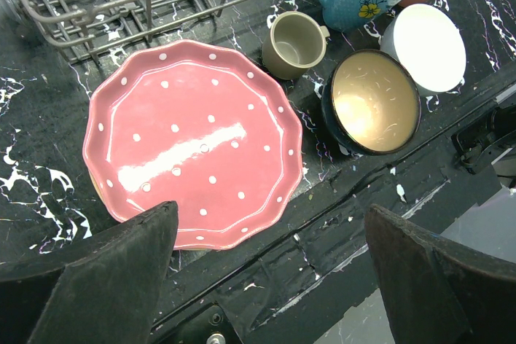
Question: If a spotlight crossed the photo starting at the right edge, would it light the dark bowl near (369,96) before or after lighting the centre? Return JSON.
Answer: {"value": "before"}

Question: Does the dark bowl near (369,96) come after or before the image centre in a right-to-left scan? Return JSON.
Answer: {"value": "before"}

